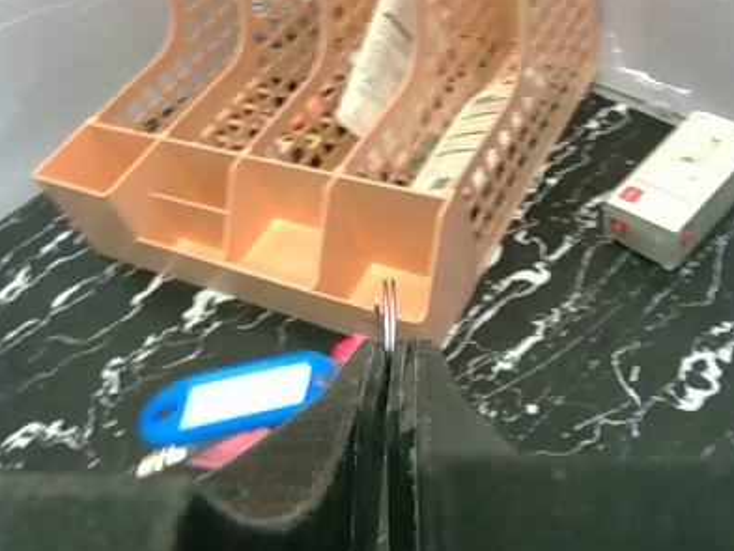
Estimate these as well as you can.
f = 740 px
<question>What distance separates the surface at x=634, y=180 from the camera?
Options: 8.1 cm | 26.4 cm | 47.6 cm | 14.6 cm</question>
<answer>47.6 cm</answer>
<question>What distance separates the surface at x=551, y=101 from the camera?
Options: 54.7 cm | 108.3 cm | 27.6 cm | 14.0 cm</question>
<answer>54.7 cm</answer>
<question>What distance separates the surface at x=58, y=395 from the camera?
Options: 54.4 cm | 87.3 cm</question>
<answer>54.4 cm</answer>
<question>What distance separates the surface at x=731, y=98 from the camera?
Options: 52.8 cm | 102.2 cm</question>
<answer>52.8 cm</answer>
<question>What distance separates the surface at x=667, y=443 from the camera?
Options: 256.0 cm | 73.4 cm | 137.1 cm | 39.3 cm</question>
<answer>39.3 cm</answer>
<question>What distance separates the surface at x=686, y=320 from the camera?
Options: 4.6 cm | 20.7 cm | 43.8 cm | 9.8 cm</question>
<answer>43.8 cm</answer>
